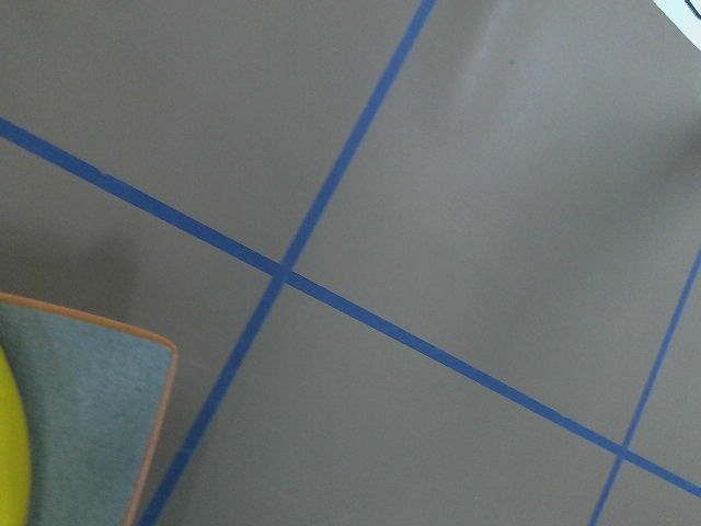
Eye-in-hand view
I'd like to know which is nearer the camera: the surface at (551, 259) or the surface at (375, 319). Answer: the surface at (375, 319)
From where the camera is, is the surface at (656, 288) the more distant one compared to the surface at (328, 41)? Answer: yes
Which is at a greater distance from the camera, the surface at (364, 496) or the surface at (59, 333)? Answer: the surface at (364, 496)
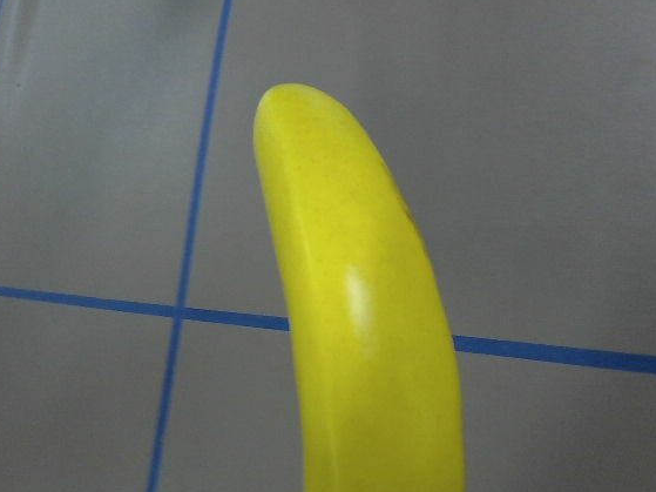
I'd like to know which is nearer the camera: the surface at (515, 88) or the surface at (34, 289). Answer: the surface at (515, 88)
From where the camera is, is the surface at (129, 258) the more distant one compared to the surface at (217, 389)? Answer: yes
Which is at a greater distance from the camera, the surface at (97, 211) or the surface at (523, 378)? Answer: the surface at (97, 211)
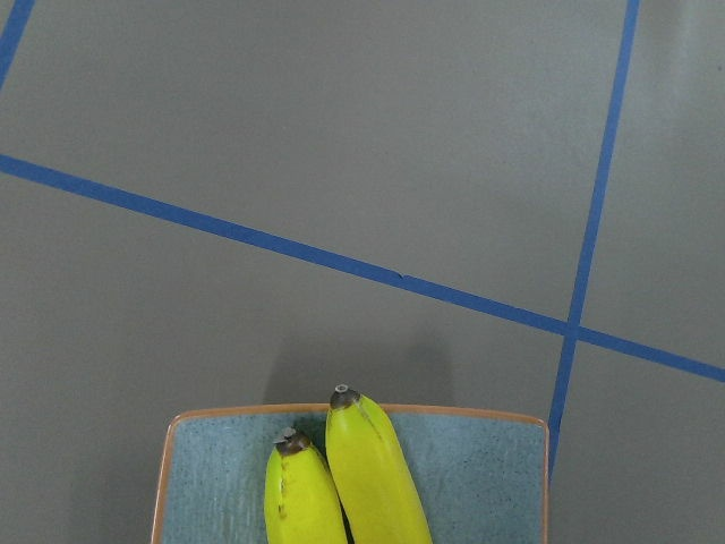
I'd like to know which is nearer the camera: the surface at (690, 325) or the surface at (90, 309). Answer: the surface at (90, 309)
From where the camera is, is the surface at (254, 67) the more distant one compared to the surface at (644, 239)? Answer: no
